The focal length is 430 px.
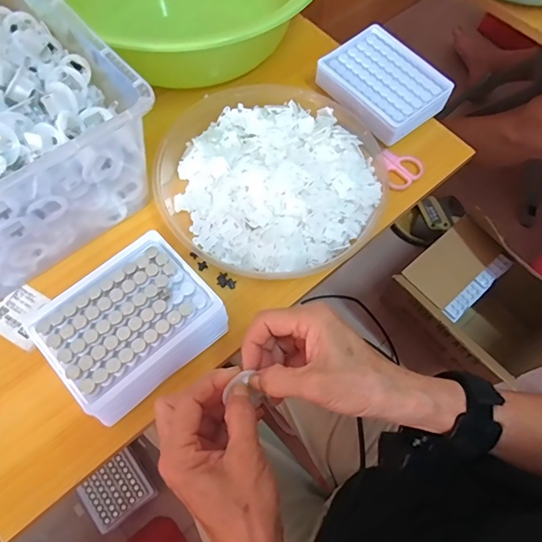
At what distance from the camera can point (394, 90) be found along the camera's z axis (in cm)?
49.7

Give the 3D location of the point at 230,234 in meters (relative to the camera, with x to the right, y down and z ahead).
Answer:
(-0.041, -0.036, 0.435)

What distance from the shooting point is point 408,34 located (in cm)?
122.7

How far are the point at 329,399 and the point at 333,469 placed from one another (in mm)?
274

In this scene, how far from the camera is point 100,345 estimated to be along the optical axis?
0.338 metres

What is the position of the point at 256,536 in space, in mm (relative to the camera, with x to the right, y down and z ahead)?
(-8, 149, 243)

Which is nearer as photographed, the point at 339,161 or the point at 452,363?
the point at 339,161

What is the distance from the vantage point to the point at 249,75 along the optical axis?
59.0cm

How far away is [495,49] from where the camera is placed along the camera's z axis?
1114mm

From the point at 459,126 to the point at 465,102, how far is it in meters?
0.428

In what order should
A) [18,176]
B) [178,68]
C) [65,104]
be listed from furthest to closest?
[178,68]
[65,104]
[18,176]

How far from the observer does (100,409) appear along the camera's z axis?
331mm

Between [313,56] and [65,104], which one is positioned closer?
[65,104]

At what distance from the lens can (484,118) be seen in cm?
80.1

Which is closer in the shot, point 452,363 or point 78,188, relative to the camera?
point 78,188

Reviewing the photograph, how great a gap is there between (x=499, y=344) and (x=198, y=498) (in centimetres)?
87.4

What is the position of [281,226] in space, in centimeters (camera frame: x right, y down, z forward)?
(1.0, -4.4, 42.5)

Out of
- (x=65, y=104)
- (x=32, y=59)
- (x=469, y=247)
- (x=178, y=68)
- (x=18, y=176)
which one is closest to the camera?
(x=18, y=176)

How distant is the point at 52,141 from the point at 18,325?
0.177m

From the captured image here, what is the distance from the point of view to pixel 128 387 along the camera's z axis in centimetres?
34.3

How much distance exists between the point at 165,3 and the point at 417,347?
0.766 meters

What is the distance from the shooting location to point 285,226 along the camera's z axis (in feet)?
1.395

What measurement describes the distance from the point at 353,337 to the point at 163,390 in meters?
0.190
